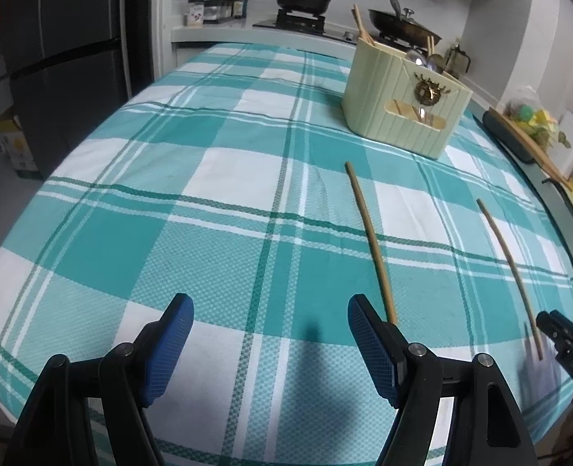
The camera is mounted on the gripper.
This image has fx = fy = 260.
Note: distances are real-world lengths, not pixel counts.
1. Any idea how far pixel (106,242) is from pixel (187,389)?
Best guess: 12.0 cm.
2. Could you estimate how much farther pixel (156,210) is from the camera than pixel (106,242)?
About 2.8 cm.
3. Which of pixel (299,360) and pixel (344,96) is at the greater distance from the camera?
Pixel (344,96) is more distant.
